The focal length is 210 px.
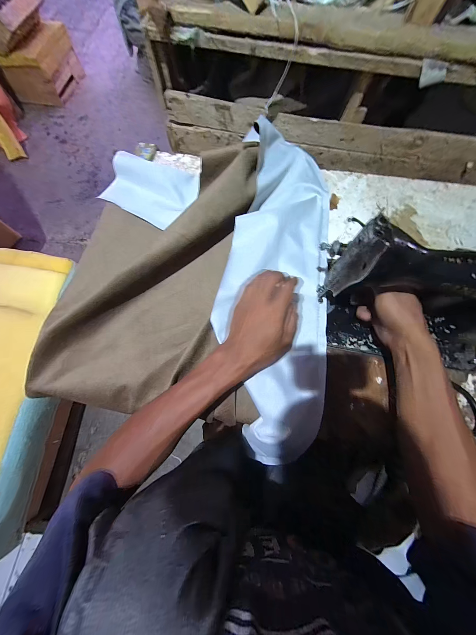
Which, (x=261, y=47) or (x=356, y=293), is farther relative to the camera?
(x=261, y=47)

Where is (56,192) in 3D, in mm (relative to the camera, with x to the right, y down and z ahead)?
(-1222, -842, 1438)

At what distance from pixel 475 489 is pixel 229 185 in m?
0.54

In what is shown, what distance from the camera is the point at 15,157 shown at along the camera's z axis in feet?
4.82

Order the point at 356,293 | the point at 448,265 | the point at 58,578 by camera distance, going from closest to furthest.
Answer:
the point at 58,578
the point at 448,265
the point at 356,293

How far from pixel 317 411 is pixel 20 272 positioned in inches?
44.28

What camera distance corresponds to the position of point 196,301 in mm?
418

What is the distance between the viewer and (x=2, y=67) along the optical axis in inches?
57.72

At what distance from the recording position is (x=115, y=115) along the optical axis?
5.621 ft

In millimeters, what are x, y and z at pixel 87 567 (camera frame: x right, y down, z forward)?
(-109, 181, 155)

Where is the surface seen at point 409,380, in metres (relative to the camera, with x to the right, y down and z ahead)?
(0.244, 0.089, 0.304)

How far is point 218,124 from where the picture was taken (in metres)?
0.57

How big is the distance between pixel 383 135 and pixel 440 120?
5.62 inches

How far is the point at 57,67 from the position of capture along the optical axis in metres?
1.57

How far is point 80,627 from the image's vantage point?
13.4 cm

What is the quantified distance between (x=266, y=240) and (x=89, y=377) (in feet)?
1.30

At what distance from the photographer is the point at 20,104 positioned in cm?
159.8

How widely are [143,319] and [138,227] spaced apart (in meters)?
0.22

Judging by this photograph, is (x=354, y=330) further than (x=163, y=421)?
Yes

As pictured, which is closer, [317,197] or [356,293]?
[356,293]

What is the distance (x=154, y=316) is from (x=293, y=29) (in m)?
0.60

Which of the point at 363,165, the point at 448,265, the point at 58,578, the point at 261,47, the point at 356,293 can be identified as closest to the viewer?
the point at 58,578

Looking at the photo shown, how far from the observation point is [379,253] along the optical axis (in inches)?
9.39
